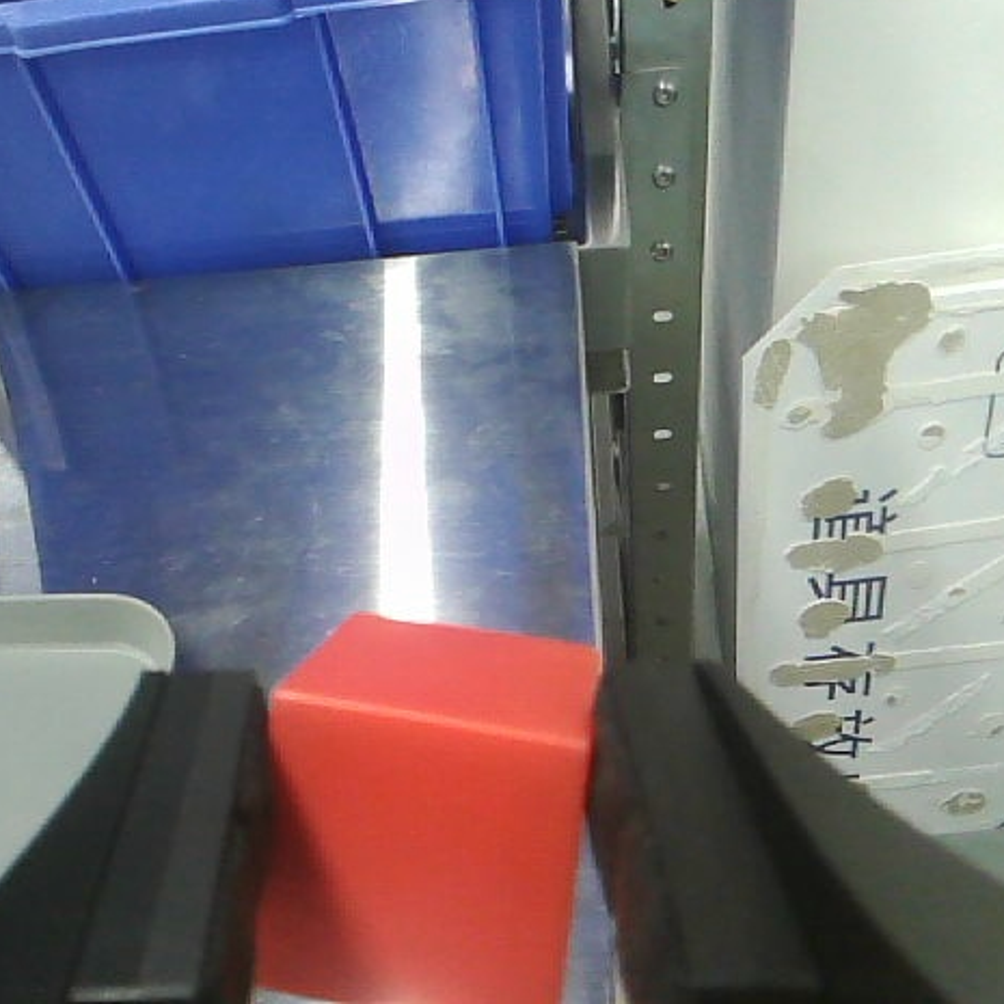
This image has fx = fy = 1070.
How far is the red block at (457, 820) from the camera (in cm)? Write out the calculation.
Physical size ≈ 3.0 cm
Endpoints: (278, 800), (578, 834)
Size in pixels = √((578 - 278)² + (834 - 800)²) = 302 px
Depth = focal length × physical size / size in pixels = 1070 × 3.0 / 302 = 10.6 cm
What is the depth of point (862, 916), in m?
0.071
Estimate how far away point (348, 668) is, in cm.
11.4
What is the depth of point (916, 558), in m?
0.857
